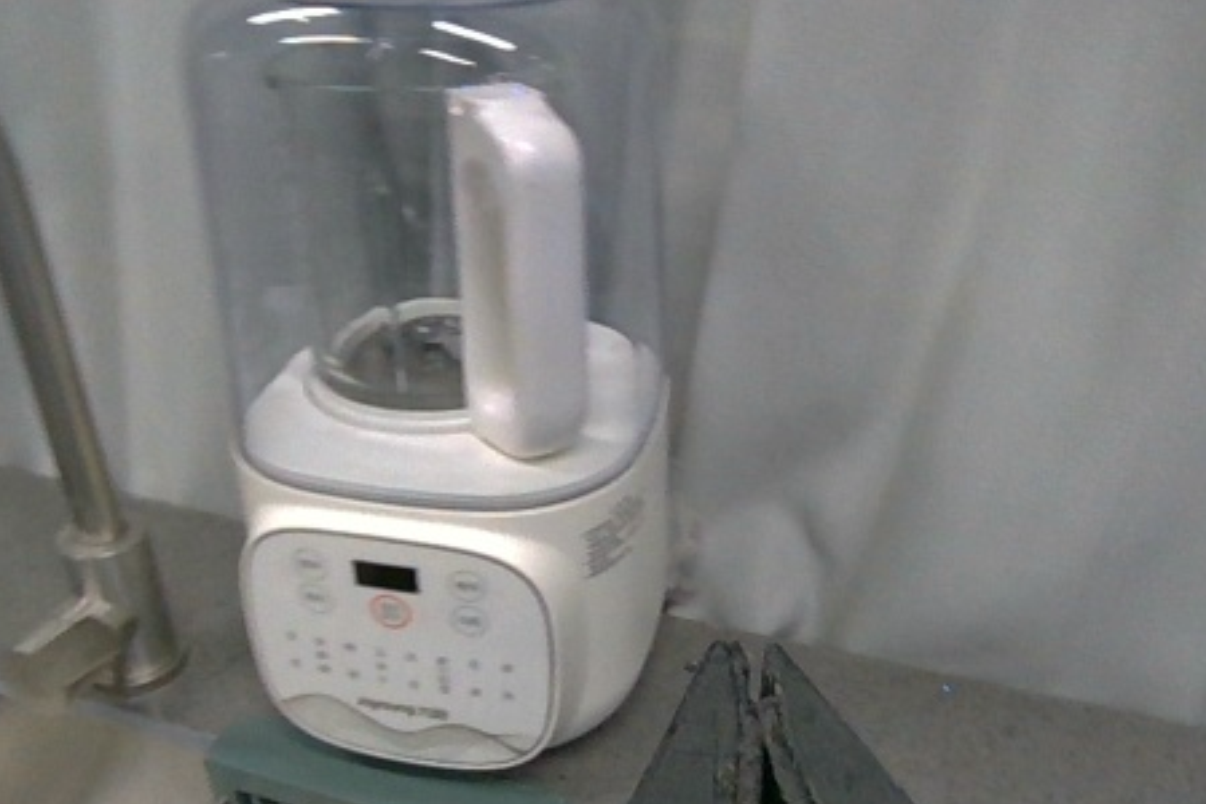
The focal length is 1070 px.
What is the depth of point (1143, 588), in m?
0.55
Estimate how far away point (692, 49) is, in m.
0.53
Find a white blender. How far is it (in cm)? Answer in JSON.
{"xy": [499, 470], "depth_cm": 46.5}
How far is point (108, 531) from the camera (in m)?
0.55
